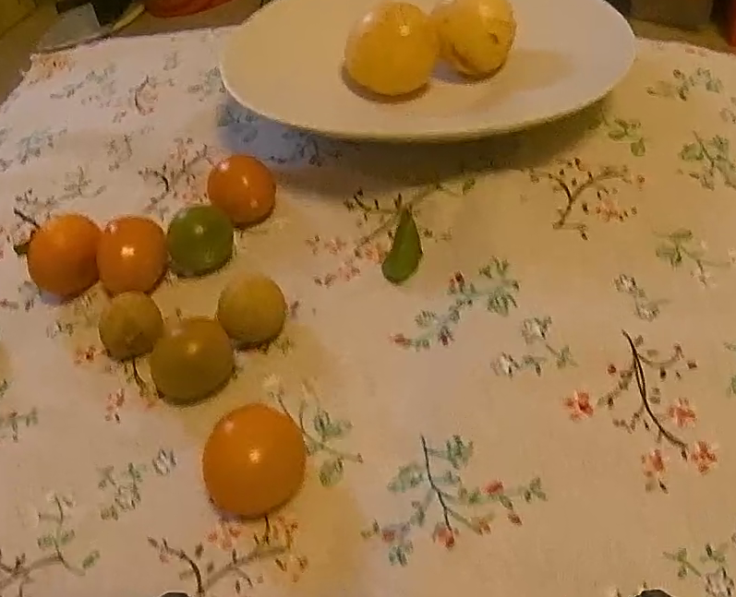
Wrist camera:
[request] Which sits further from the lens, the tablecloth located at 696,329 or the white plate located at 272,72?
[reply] The white plate
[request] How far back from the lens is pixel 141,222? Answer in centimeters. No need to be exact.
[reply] Roughly 29cm
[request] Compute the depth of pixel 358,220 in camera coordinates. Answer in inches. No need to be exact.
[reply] Roughly 12in
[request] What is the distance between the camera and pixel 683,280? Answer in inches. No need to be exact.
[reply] Roughly 10in
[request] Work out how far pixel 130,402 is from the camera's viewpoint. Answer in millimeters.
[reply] Roughly 254mm
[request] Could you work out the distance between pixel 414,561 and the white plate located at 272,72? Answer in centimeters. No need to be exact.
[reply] Roughly 26cm
